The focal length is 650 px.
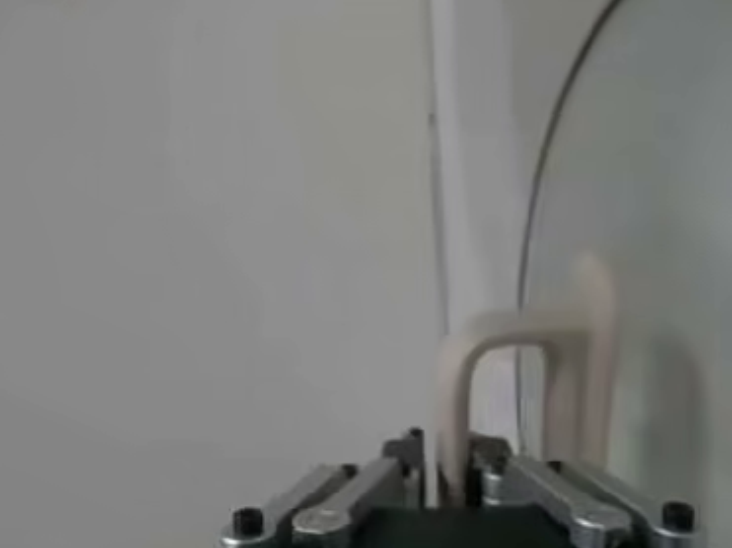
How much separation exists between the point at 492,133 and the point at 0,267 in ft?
1.287

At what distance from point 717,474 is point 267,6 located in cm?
46.5

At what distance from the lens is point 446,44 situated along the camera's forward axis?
467 millimetres

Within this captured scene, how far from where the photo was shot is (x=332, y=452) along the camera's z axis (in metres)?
0.569

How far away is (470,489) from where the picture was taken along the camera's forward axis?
0.210 meters

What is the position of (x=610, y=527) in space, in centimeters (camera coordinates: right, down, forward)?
(5.8, 6.0, 14.9)

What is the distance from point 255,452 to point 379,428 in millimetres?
109

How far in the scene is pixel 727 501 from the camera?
18.1 centimetres

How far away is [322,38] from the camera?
52.5 centimetres

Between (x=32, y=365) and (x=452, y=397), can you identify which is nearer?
(x=452, y=397)

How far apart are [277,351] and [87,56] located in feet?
0.891

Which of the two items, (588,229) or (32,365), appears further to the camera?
(32,365)

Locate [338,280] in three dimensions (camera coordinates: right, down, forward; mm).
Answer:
(-22, 6, 551)

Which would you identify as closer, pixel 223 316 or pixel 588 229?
pixel 588 229

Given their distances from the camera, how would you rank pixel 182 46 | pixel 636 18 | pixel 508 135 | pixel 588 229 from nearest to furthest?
pixel 636 18, pixel 588 229, pixel 508 135, pixel 182 46

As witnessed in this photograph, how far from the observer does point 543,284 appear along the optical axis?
0.316m

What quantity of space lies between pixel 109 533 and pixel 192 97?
1.212 feet

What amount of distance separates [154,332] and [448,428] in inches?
15.08

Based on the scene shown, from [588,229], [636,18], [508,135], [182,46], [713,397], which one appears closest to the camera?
[713,397]

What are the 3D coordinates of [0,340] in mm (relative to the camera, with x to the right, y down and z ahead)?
(-287, 53, 527)

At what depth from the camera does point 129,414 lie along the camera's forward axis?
54.6 cm

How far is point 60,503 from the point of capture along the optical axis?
54.9 centimetres

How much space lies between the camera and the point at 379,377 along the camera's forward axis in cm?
56.5
